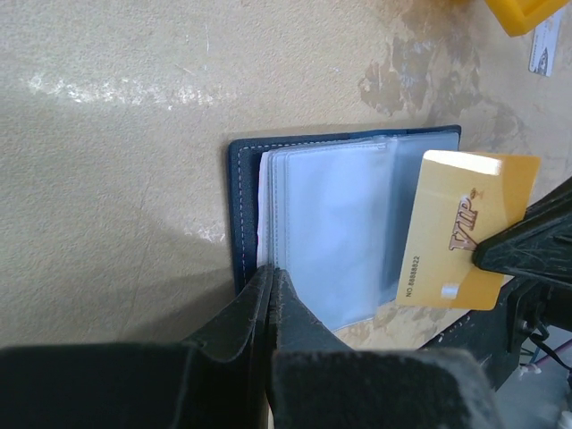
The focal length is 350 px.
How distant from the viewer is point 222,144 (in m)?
0.130

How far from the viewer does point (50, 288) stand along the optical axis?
10.4 centimetres

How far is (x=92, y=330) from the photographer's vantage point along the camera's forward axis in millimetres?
113

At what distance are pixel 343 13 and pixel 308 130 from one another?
5.5 centimetres

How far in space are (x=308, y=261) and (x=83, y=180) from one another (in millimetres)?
92

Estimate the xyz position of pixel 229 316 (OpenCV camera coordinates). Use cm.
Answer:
(-1.6, 2.6, 9.1)

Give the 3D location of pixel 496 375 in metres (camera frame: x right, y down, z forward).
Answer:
(0.219, 0.170, 0.369)

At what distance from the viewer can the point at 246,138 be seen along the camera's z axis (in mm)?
134

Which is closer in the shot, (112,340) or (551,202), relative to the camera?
(112,340)

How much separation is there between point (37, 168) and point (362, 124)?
0.137 m

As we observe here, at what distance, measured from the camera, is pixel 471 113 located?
245mm

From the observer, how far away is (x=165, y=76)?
4.46 inches

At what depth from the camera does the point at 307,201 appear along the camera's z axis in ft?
0.479

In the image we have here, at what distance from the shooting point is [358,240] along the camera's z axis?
0.168m

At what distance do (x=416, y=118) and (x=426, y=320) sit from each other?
0.150 m

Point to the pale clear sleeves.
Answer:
[331, 224]

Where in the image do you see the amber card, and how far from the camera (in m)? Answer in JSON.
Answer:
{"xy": [456, 232], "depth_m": 0.172}

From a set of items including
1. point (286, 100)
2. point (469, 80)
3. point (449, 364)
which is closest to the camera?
point (449, 364)

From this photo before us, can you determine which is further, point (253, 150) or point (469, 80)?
point (469, 80)
